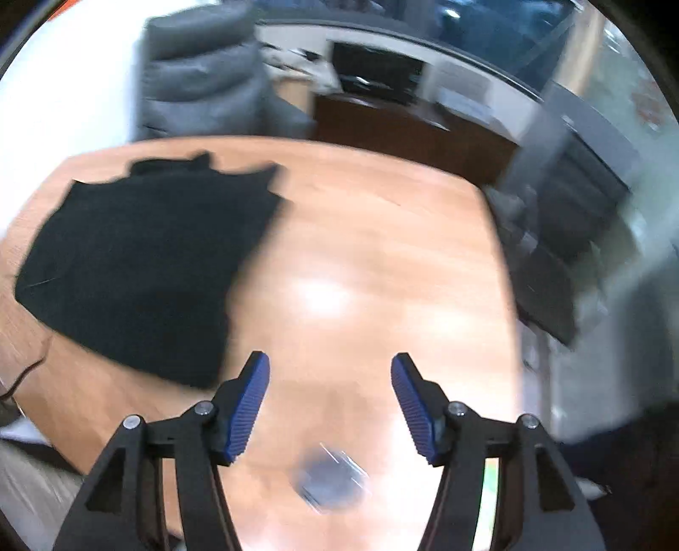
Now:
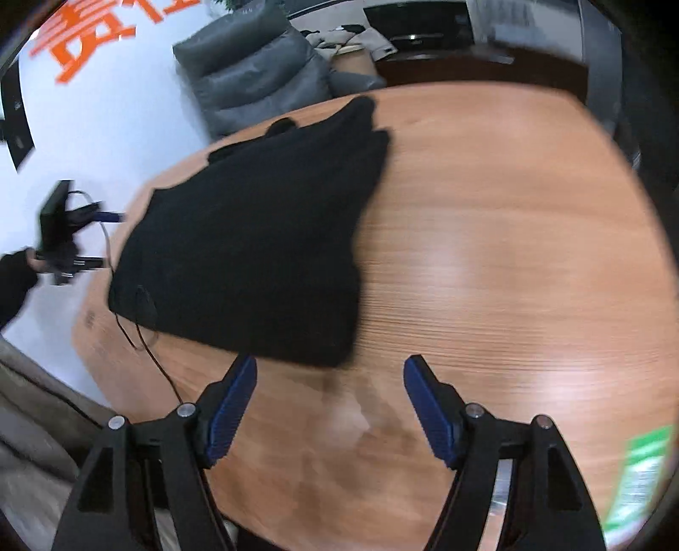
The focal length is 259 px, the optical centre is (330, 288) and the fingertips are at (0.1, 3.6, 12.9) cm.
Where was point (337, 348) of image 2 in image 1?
[210, 377]
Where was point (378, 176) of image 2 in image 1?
[259, 239]
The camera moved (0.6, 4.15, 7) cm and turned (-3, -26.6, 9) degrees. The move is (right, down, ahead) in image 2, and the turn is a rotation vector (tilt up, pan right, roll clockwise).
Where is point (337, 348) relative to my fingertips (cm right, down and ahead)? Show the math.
In image 1: (210, 377)
Lens distortion: too large to triangulate
Depth by eye ≈ 20.3 cm
Right of the camera = (x − centre x) × depth / focal length = (337 − 330) × 20.3 / 259 = 0.5 cm
Down from the camera = (y − centre y) × depth / focal length = (348 − 288) × 20.3 / 259 = 4.7 cm
Offset = (right, down, depth) − fingertips = (0.5, 4.7, 20.3) − (0.1, 3.6, 12.9) = (0.4, 1.1, 7.4) cm
If I closed now, would that point be between the fingertips? no
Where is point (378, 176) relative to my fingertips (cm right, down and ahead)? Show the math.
In image 1: (259, 239)
Lens distortion: too large to triangulate
Depth by eye ≈ 26.3 cm
Right of the camera ≈ 5.3 cm
Down from the camera ≈ -12.4 cm
Offset = (right, down, depth) − fingertips = (5.3, -12.4, 26.3) − (0.1, 3.6, 12.9) = (5.2, -16.0, 13.4) cm
If I closed now, would that point be between the fingertips? no
